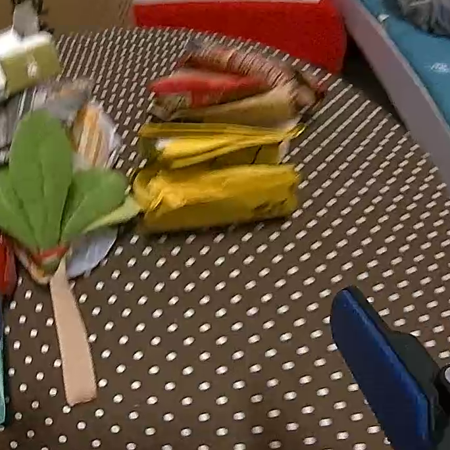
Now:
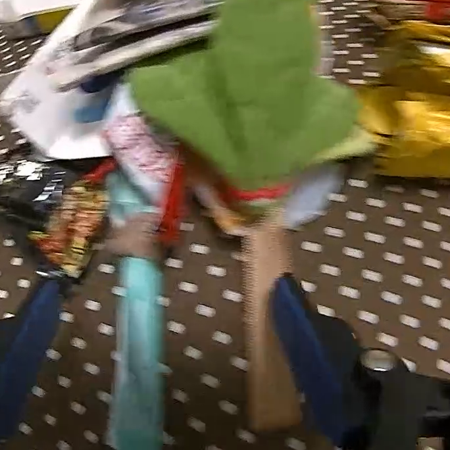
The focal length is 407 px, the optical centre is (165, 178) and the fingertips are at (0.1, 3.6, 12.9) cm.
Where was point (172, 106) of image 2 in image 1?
out of view
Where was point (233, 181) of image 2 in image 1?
[32, 251]
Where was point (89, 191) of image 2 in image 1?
out of view
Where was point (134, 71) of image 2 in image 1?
out of view
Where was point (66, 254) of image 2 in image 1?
out of view
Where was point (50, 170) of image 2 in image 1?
out of view
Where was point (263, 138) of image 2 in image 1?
[43, 223]
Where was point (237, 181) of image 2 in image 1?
[34, 250]
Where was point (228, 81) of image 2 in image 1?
[18, 191]
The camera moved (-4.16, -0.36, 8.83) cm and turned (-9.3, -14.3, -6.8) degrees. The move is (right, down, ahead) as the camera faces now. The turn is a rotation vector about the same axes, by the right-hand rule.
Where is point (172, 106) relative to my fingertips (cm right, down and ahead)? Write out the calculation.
Same point in image 1: out of view, so can't triangulate
Depth by eye ≈ 13.3 cm
Right of the camera = (x - centre x) × depth / focal length = (172 - 165) × 13.3 / 407 = 0.2 cm
Down from the camera = (y - centre y) × depth / focal length = (106 - 178) × 13.3 / 407 = -2.4 cm
From the fingertips = (right, down, depth) - fingertips = (0.2, -2.4, 13.3) - (0.1, 3.6, 12.9) = (0.1, -6.0, 0.4) cm
Between the fingers? no
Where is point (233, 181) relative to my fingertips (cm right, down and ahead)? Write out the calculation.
Same point in image 1: (32, 251)
Lens distortion: too large to triangulate
Depth by eye ≈ 12.9 cm
Right of the camera = (x - centre x) × depth / focal length = (233 - 165) × 12.9 / 407 = 2.2 cm
Down from the camera = (y - centre y) × depth / focal length = (181 - 178) × 12.9 / 407 = 0.1 cm
From the fingertips = (right, down, depth) - fingertips = (2.2, 0.1, 12.9) - (0.1, 3.6, 12.9) = (2.1, -3.5, 0.0) cm
Between the fingers? no
